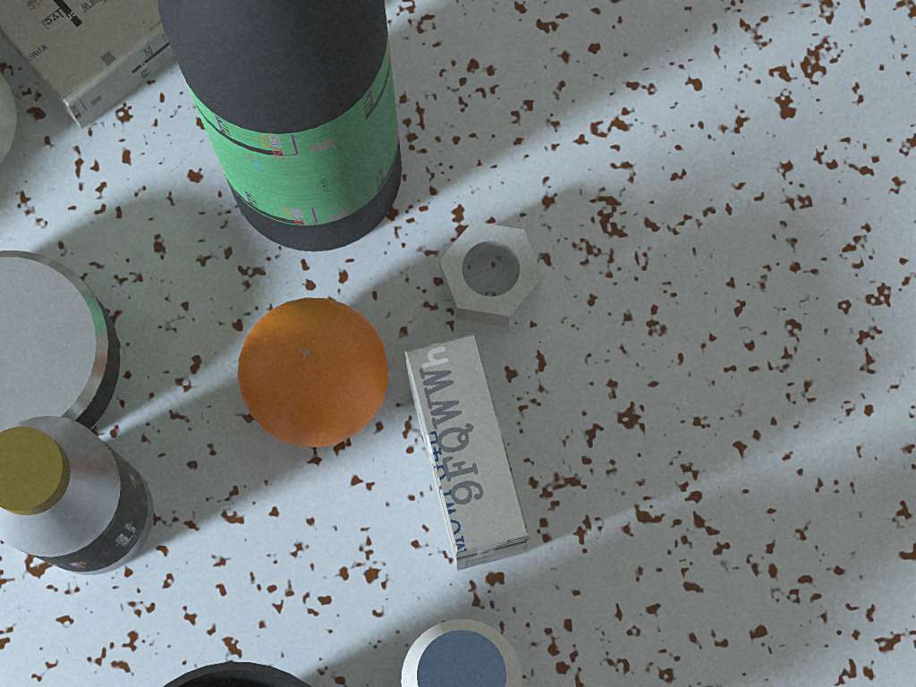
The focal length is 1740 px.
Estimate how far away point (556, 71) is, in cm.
77.7
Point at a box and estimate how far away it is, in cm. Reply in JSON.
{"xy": [466, 452], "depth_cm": 66.9}
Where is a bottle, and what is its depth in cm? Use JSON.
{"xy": [71, 497], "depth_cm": 63.0}
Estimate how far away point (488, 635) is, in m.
0.614
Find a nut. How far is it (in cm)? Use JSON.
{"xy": [499, 245], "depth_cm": 74.3}
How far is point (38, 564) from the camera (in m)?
0.729
